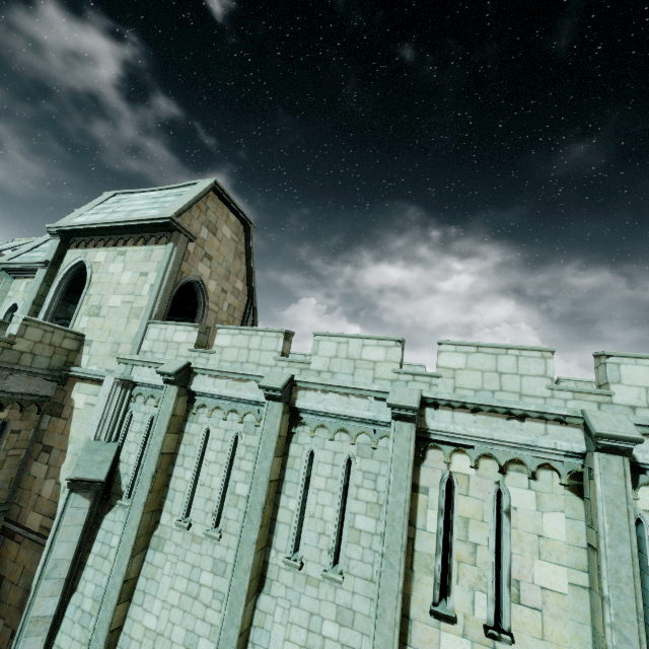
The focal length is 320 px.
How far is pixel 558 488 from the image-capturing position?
6.36 meters

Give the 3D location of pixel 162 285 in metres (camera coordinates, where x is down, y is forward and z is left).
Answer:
(-1.38, 11.49, 5.73)

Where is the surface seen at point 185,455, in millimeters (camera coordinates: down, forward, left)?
(3724, 9203, 3954)

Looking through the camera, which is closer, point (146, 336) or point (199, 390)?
point (199, 390)

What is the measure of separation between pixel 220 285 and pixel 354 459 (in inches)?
404

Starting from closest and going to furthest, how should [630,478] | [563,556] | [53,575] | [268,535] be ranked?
[630,478] < [563,556] < [268,535] < [53,575]

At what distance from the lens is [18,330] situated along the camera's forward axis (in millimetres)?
10070

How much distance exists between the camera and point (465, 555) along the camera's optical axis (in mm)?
6480

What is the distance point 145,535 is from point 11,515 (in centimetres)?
545

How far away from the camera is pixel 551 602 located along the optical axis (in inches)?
231

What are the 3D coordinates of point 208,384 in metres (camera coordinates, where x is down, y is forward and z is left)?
(1.75, 9.44, 3.38)

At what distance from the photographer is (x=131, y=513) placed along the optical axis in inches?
336

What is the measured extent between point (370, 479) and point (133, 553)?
21.0 ft

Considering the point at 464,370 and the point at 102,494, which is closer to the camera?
the point at 464,370

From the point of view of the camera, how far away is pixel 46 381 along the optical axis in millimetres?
10812

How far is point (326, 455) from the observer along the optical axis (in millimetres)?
7945

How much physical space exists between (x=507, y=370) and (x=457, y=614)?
4848mm

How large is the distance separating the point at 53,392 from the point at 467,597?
43.4 ft

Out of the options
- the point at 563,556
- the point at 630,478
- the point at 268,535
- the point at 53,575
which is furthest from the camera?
the point at 53,575

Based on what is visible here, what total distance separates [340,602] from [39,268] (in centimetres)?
1622

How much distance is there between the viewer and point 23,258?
1459cm

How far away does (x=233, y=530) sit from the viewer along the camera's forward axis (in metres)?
8.08

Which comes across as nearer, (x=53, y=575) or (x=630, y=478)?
(x=630, y=478)
